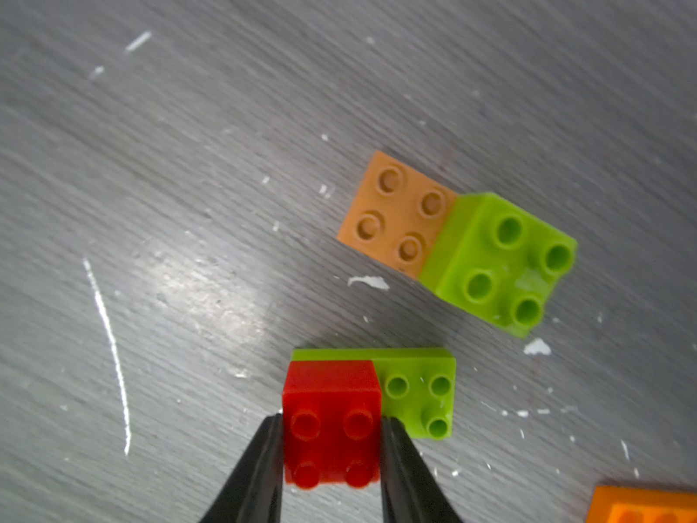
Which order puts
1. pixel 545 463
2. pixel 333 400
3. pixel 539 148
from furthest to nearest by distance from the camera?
pixel 545 463 → pixel 539 148 → pixel 333 400

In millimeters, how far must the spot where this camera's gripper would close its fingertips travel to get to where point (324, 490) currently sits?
54

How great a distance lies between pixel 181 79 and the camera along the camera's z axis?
0.10m

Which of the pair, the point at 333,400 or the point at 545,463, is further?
the point at 545,463

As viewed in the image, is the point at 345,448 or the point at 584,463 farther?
the point at 584,463

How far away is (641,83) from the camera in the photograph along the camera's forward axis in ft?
0.35

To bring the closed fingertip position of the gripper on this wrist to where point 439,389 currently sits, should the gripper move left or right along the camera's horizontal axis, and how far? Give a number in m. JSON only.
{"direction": "right", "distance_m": 0.035}

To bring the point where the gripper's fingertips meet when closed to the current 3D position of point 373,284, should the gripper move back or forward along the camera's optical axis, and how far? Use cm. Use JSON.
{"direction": "forward", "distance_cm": 1.8}

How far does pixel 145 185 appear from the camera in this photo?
10.4cm

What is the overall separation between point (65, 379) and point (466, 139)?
0.18m

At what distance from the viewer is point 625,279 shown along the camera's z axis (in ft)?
0.38

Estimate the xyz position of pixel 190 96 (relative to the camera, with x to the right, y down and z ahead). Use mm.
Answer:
(-55, -53, 100)

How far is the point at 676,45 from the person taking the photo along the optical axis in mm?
104

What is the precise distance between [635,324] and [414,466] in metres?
0.11

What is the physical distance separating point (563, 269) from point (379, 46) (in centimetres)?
8.7

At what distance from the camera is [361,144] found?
4.13 inches

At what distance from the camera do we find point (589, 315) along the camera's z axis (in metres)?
0.12

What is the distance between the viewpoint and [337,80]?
0.10 metres

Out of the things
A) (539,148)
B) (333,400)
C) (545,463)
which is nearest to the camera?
(333,400)

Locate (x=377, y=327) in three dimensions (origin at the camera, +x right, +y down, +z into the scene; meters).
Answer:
(0.011, 0.024, 0.116)

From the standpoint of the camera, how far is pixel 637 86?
0.347 ft

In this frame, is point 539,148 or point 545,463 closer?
point 539,148

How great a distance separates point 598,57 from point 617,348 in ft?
0.34

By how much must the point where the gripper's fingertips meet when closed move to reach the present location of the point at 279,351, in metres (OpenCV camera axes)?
(-0.026, -0.017, 0.021)

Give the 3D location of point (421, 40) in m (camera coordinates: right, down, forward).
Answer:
(0.025, -0.070, 0.100)

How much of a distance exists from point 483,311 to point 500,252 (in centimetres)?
1.7
